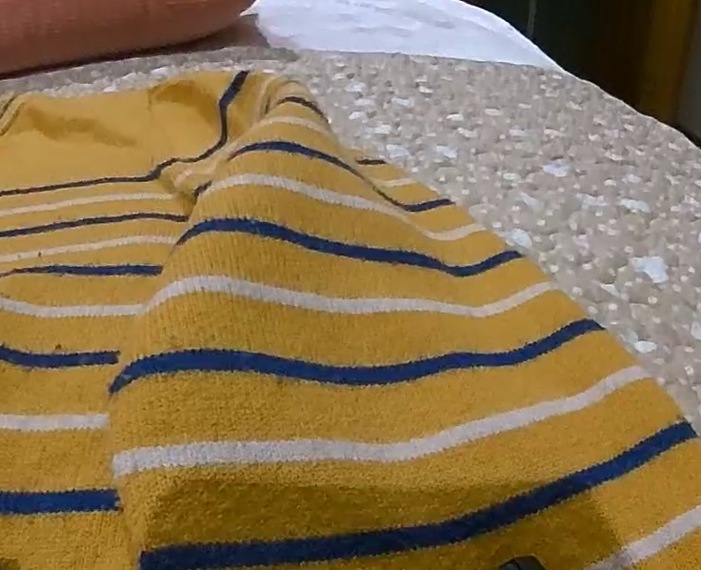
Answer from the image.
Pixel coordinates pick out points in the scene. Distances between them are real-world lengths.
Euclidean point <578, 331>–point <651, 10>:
2781 mm
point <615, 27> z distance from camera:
2545 mm
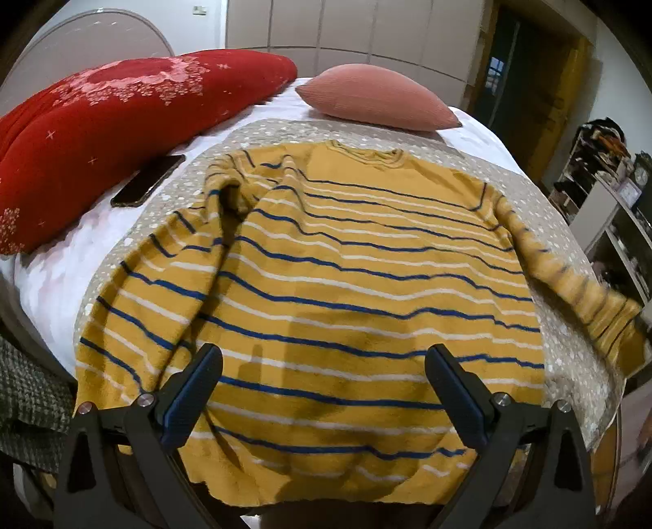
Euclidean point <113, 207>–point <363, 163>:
412 mm
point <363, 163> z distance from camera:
374 mm
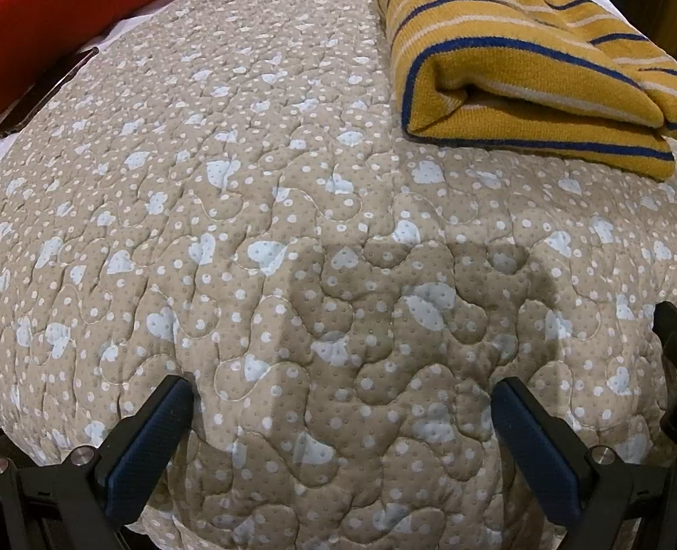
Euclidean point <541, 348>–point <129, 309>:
144 mm
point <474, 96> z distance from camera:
133 mm
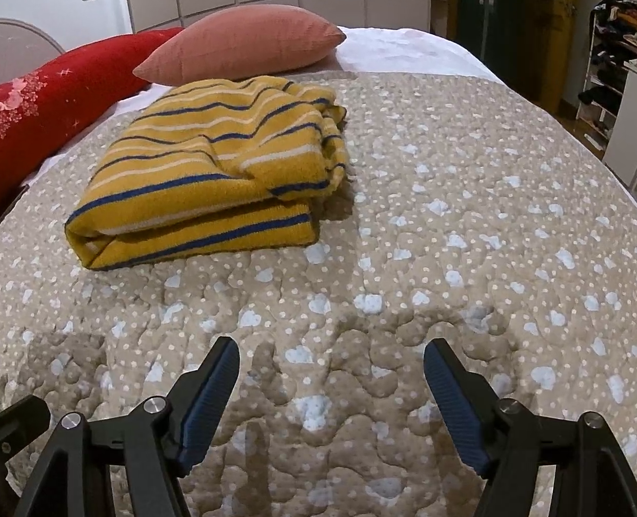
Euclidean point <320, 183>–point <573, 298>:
167 mm
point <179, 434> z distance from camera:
64 mm
